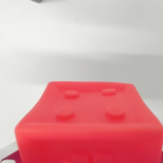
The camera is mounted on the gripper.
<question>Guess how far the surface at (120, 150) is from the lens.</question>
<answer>6.9 cm</answer>
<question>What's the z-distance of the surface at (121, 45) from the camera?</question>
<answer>20.0 cm</answer>
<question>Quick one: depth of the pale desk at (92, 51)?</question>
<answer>20.4 cm</answer>
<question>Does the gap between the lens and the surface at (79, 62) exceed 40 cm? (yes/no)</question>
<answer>no</answer>
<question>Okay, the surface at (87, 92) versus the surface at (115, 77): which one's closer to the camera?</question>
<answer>the surface at (87, 92)</answer>
